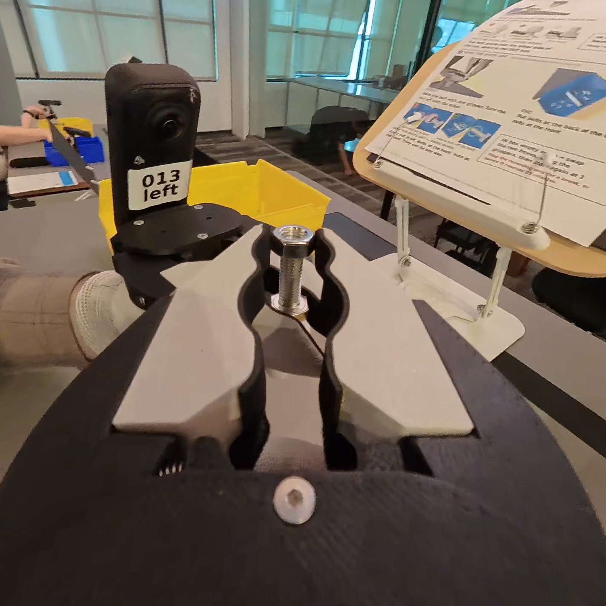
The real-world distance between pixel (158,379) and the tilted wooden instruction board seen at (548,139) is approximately four hundred twenty-six millimetres.
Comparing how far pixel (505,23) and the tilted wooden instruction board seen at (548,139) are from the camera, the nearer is the tilted wooden instruction board seen at (548,139).
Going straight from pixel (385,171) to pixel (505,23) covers two hundred sixty-three millimetres.
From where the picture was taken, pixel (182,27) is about four thousand one hundred sixty-five millimetres away.
